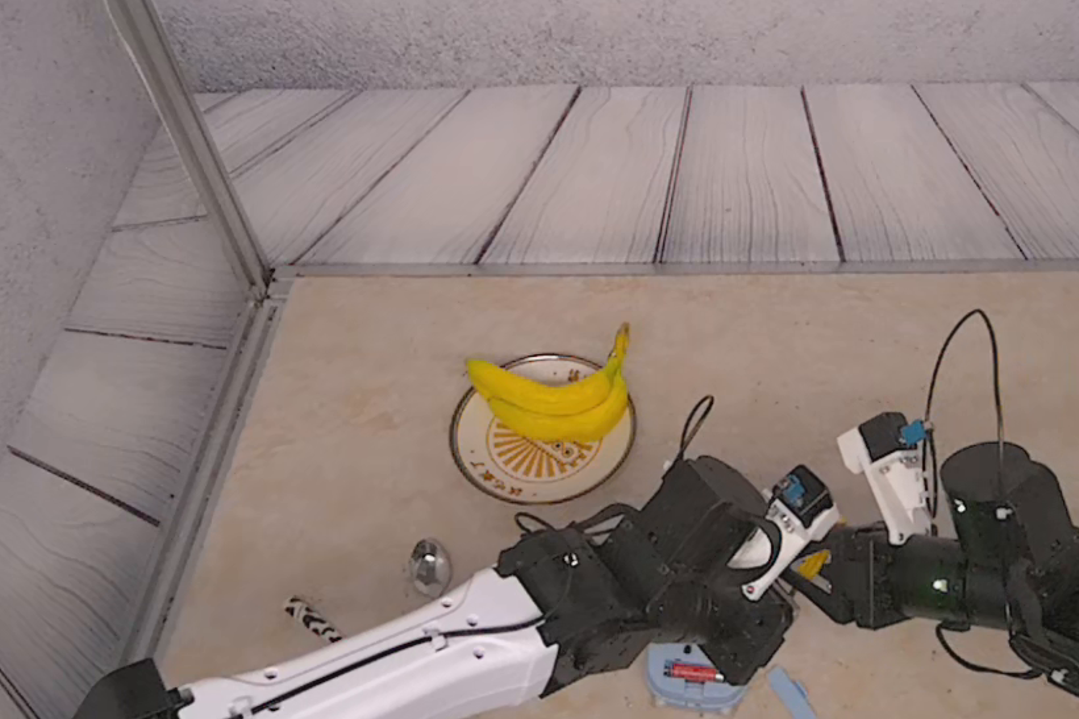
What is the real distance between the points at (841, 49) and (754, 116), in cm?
12.0
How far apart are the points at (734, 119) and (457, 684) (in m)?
0.77
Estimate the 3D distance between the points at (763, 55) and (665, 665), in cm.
62.5
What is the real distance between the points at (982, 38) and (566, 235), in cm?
53.1
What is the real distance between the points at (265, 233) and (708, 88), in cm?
58.3
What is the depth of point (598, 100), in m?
1.09
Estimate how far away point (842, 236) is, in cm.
124.3
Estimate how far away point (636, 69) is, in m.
1.06
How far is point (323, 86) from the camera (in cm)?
107.6
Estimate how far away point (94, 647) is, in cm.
93.3
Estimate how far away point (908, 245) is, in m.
1.26
